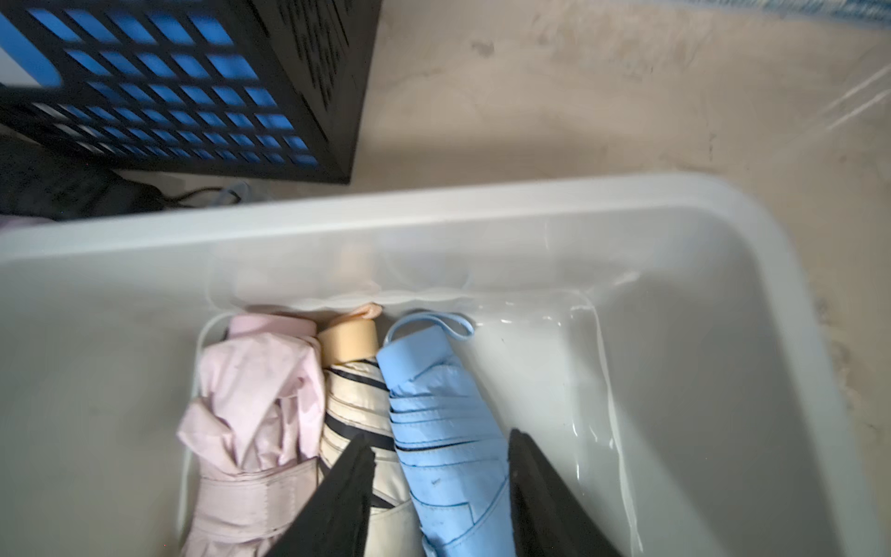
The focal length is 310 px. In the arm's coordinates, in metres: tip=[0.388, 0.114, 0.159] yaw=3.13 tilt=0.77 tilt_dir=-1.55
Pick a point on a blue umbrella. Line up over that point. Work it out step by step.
Blue umbrella: pixel (444, 425)
Spot straight below the gripper: (448, 420)
Error right in the picture: about -0.002 m
Error up in the picture: about -0.003 m
Picture right, in the arm's axes = (cos(yaw), sin(yaw)) = (cos(3.13), sin(3.13)) = (-1.000, 0.012)
Picture up, in the arm's axes = (-sin(yaw), cos(yaw)) = (-0.012, -1.000)
Move = error right * picture right + error up * picture up = -0.002 * (-1.000, 0.012) + (-0.003) * (-0.012, -1.000) = (0.002, 0.003) m
Target = tip + move = (0.388, 0.114) + (0.002, 0.003) = (0.390, 0.117) m
Length of the move = sqrt(0.002^2 + 0.003^2) = 0.004 m
Lined up to begin with (within 0.02 m)? 0.004 < 0.02, so yes
